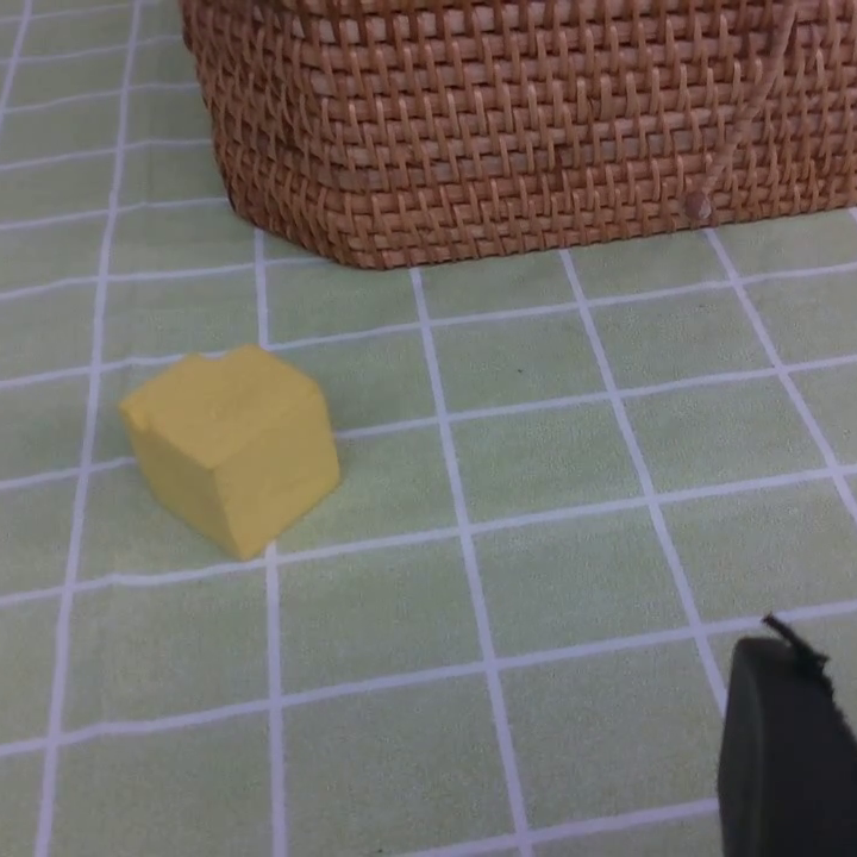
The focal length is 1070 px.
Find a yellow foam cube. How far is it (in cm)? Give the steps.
Position in the image: (229, 426)
Endpoints: (171, 365), (300, 515)
Apparent span = sqrt((300 - 171)^2 + (515 - 365)^2) = 198 px
True span: about 4.8 cm
Distance from the camera = focal length * true span / apparent span = 1070 * 4.8 / 198 = 25.9 cm
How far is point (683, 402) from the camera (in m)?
0.29
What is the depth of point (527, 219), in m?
0.33
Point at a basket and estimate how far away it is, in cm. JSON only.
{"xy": [440, 129], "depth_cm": 30.7}
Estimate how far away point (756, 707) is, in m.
0.10
